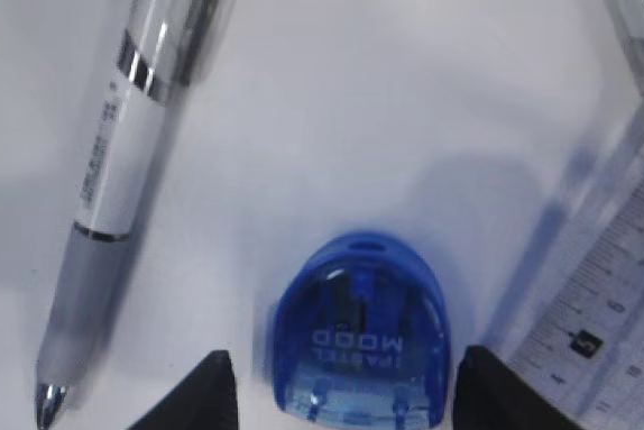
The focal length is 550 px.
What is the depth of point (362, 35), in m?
0.112
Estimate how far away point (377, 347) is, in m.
0.108
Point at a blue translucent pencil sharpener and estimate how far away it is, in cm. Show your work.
Position in the image: (360, 339)
Edges: (274, 332), (449, 332)
Size in pixels = 449 - 274 = 175 px
Real size: about 3.5 cm
Distance = focal length * real size / size in pixels = 550 * 3.5 / 175 = 11.0 cm
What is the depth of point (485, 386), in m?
0.097
